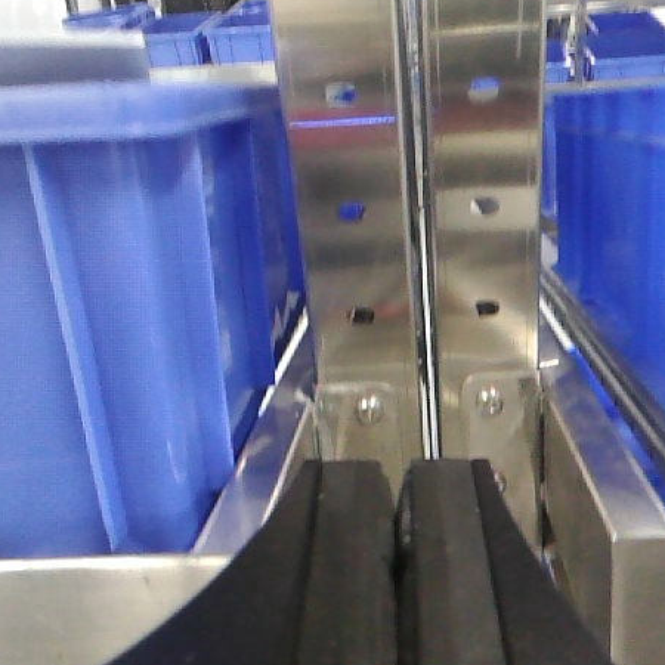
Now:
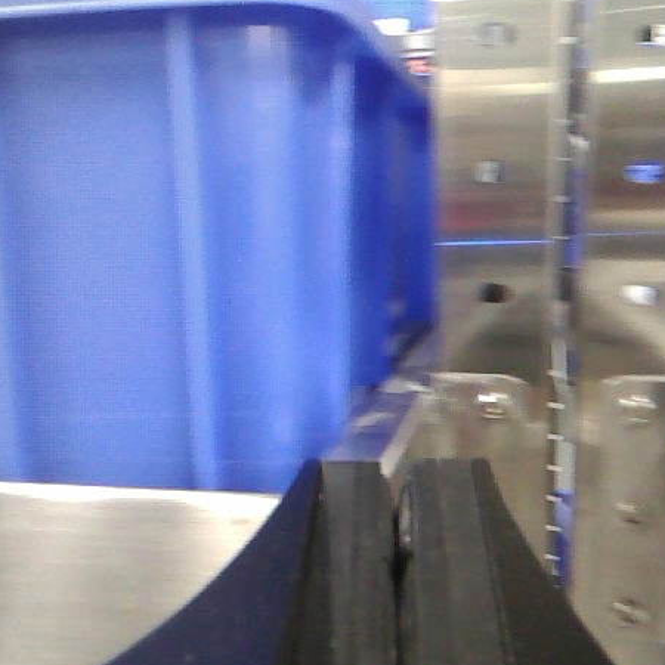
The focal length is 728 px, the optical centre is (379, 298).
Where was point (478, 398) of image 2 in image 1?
[359, 405]
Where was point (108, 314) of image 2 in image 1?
[0, 400]
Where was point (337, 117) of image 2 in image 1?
[198, 197]
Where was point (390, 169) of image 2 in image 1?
[262, 183]
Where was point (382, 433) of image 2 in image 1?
[267, 463]
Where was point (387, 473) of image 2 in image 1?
hidden
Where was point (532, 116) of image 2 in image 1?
[383, 162]
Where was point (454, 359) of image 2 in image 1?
[332, 371]
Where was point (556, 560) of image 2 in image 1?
hidden
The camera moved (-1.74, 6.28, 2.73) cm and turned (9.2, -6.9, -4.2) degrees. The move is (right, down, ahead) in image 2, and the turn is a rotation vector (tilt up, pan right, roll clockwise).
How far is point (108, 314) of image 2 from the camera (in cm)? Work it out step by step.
Match in image 1: (0, 400)
Lens distortion: small
Corrected for the turn = (0, 400) rotated by (-9.2, 6.9, 4.2) degrees = (85, 489)
Disparity in y = 489 - 314 = 175 px
Pixels from centre = 489 - 298 = 191 px
Depth = (focal length · move down - pixels from centre · move ahead) / disparity = (728 · 6.28 - 191 · 2.73) / 175 = (4571.84 - 521.43) / 175 = 4050.41 / 175 = 23.1 cm
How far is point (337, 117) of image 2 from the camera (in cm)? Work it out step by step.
Match in image 1: (198, 197)
Lens distortion: small
Corrected for the turn = (198, 197) rotated by (-9.2, 6.9, 4.2) degrees = (294, 306)
Disparity in y = 306 - 117 = 189 px
Pixels from centre = 306 - 298 = 8 px
Depth = (focal length · move down - pixels from centre · move ahead) / disparity = (728 · 6.28 - 8 · 2.73) / 189 = (4571.84 - 21.84) / 189 = 4550 / 189 = 24.1 cm
